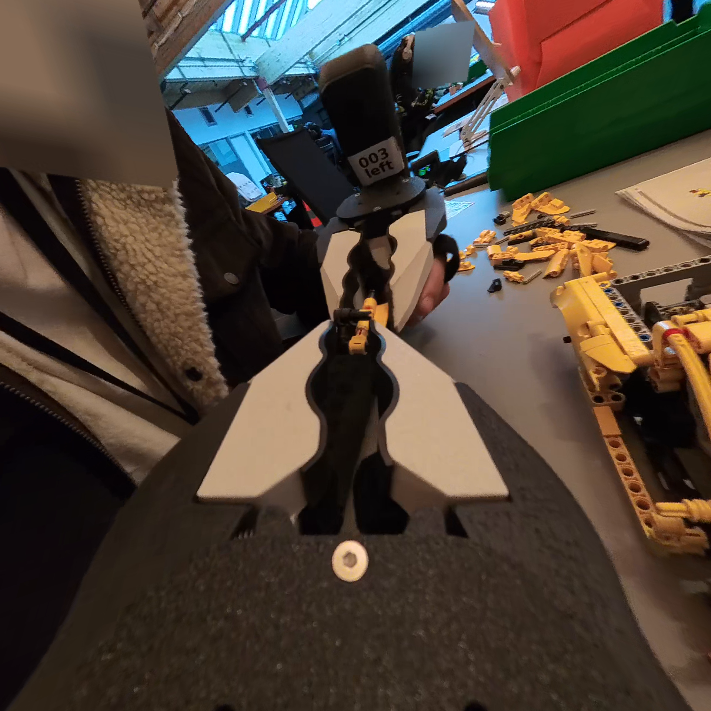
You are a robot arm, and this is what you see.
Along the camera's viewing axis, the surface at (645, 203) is 305 millimeters out.
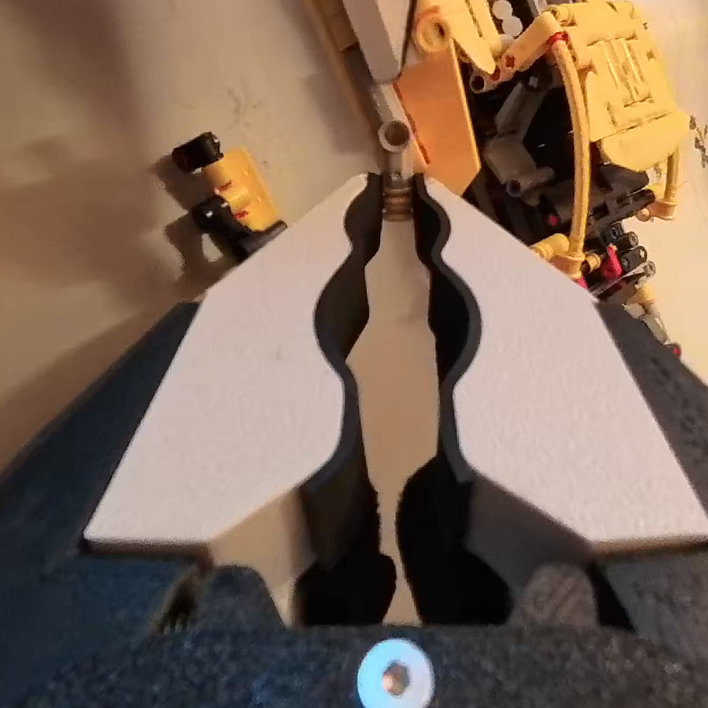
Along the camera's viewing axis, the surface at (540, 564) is 70 millimeters out.
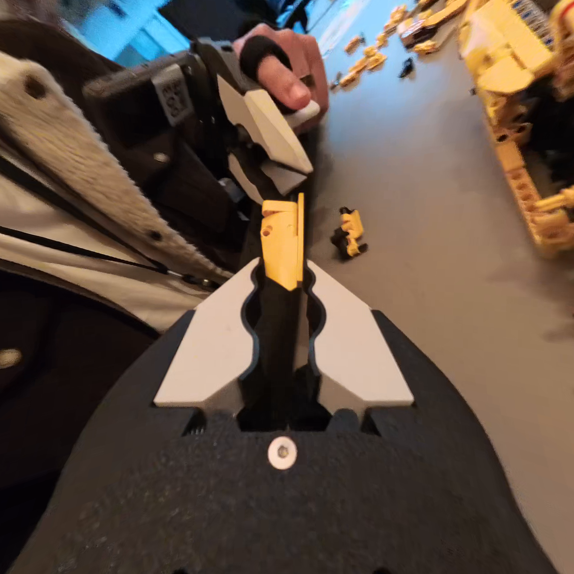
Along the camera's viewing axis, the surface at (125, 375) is 70 millimeters out.
